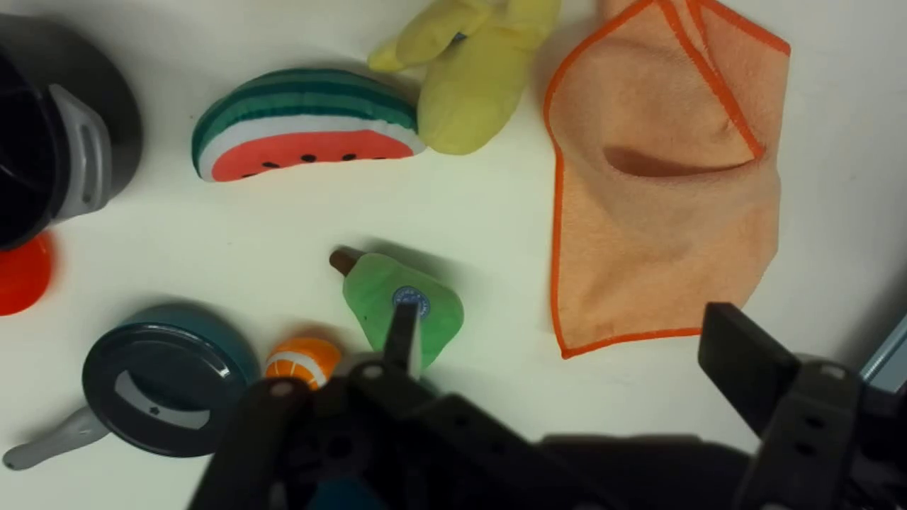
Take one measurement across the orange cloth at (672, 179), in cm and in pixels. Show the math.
Actual size ≈ 12.9 cm
Edge pixels: (555, 179), (779, 179)
Apparent size = 779 − 555 = 224 px
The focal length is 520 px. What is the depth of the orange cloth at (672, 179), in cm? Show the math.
Distance = focal length × actual size / apparent size = 520 × 12.9 / 224 = 29.9 cm
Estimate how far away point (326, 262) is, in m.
0.353
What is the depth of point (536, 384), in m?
0.400
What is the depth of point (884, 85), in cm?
31.8
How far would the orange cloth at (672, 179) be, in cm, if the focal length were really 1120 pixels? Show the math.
Distance = focal length × actual size / apparent size = 1120 × 12.9 / 224 = 64.5 cm
